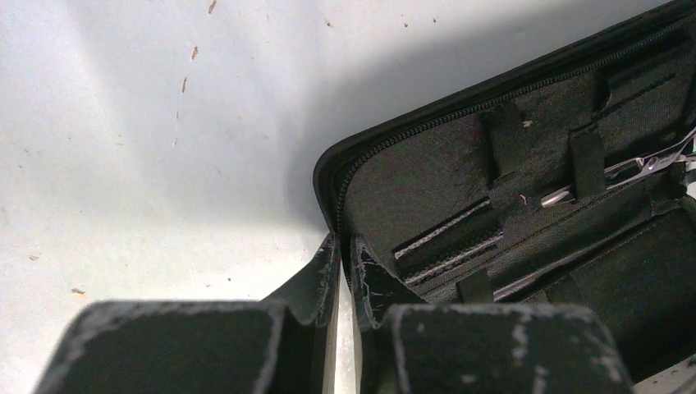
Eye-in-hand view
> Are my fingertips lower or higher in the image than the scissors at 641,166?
lower
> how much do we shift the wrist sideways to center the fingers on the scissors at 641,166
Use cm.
right: 16.2 cm
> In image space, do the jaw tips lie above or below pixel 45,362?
above
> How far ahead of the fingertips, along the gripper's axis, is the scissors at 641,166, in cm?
5.6 cm
